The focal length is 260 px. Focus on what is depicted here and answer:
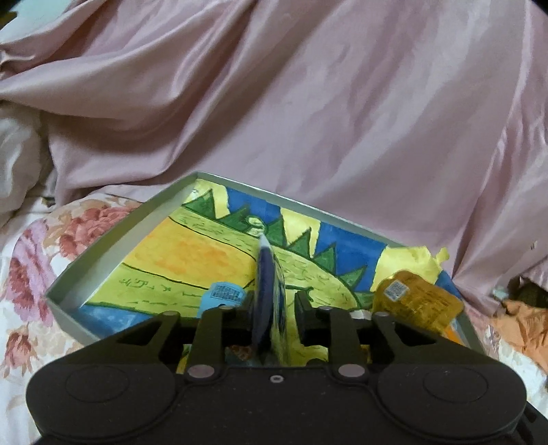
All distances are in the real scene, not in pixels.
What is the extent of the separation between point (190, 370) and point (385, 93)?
0.419 metres

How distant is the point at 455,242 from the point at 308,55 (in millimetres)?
494

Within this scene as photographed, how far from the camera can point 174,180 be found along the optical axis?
14.69 inches

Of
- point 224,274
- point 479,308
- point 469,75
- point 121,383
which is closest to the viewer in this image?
point 121,383

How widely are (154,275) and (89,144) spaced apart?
8.85 inches

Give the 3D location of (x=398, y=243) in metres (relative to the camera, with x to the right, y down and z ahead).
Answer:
(0.166, 0.011, 0.324)

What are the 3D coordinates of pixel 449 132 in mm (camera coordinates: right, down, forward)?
(289, -173, 333)

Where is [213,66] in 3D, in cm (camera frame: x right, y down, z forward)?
(-8.4, -22.4, 27.8)

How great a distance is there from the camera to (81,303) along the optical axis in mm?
140

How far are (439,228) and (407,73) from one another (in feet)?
1.048

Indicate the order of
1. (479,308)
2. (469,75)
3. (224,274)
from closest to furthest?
1. (224,274)
2. (469,75)
3. (479,308)

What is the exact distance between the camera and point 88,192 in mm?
278

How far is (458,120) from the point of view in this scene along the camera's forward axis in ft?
1.037

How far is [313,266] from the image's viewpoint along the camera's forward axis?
0.274m

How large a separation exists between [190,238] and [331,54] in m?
0.373

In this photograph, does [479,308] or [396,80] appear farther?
[479,308]

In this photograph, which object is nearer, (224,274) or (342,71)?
(224,274)

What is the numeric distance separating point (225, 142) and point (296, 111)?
0.424 feet

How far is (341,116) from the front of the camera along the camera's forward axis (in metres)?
0.372

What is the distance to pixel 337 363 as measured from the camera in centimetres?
6.1

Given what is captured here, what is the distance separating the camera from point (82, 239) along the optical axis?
194 mm

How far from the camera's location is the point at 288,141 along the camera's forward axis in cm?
40.5

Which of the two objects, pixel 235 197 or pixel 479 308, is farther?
pixel 479 308
